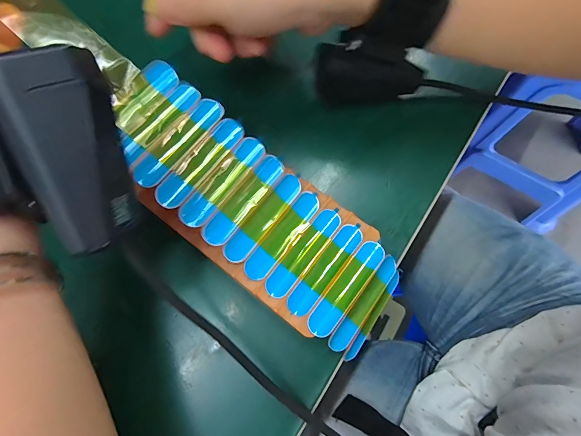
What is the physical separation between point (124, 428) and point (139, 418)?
0.041ft

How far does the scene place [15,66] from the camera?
105 mm

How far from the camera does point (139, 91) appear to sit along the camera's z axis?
18.3cm

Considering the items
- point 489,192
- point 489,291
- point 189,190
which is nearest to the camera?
point 189,190

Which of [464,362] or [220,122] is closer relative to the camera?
[220,122]

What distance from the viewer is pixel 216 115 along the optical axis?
192 millimetres

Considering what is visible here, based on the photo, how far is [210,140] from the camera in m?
0.190

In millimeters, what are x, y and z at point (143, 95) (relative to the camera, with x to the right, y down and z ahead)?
(-79, -66, 183)

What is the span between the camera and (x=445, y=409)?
30.6 cm

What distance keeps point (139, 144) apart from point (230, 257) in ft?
0.251

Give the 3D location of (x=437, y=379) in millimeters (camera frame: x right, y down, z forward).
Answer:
(140, 153, 323)

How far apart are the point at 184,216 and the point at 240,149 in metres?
0.049

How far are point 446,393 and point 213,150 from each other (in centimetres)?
29.6

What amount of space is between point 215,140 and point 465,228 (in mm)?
372

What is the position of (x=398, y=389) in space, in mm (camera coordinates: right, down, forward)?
(123, 195, 386)

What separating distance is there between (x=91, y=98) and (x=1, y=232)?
0.057m

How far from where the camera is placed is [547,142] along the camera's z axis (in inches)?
36.01

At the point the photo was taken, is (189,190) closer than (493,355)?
Yes

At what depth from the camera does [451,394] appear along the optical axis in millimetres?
308

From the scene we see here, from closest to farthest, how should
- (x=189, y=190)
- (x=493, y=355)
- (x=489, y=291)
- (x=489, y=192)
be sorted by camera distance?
1. (x=189, y=190)
2. (x=493, y=355)
3. (x=489, y=291)
4. (x=489, y=192)

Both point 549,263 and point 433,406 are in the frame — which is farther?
point 549,263

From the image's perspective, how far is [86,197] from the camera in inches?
4.68

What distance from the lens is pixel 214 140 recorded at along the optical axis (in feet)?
0.625
